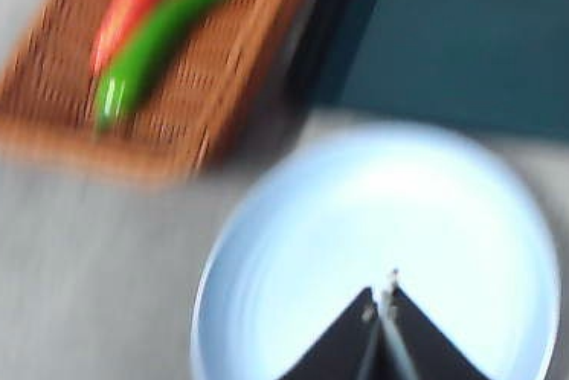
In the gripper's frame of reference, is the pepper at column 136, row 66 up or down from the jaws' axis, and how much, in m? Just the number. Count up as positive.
-0.032
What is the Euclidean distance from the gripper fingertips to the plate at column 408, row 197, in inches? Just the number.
10.4
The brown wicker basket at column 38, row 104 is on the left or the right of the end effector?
left
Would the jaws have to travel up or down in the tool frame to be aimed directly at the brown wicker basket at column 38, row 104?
down
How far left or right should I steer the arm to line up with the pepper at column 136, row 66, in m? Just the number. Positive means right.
-0.168
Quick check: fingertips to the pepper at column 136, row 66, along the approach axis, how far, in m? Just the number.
0.355
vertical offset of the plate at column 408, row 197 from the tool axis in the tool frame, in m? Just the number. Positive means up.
-0.085
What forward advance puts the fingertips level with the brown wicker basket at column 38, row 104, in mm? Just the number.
360
